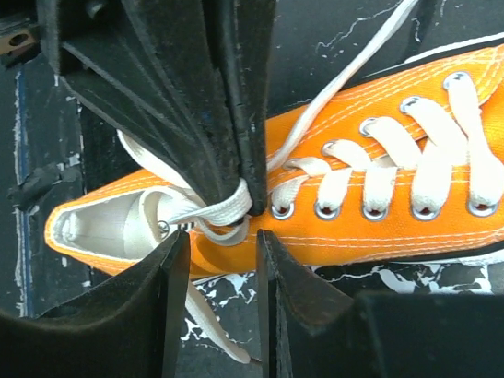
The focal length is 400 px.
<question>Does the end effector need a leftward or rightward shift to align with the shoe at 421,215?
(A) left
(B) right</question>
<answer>(B) right</answer>
